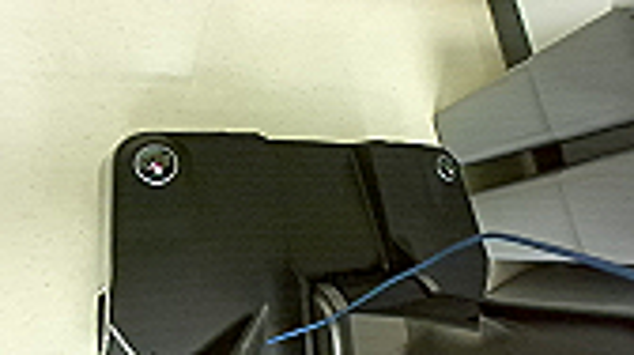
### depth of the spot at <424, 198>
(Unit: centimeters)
65.6 centimeters, roughly.

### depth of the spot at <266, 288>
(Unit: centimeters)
46.5 centimeters, roughly.

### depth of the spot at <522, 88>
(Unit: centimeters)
89.8 centimeters, roughly.

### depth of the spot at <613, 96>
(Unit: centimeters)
76.1 centimeters, roughly.

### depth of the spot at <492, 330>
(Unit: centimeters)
24.5 centimeters, roughly.

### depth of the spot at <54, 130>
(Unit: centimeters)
67.4 centimeters, roughly.

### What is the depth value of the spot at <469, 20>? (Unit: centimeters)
That's 139.1 centimeters.

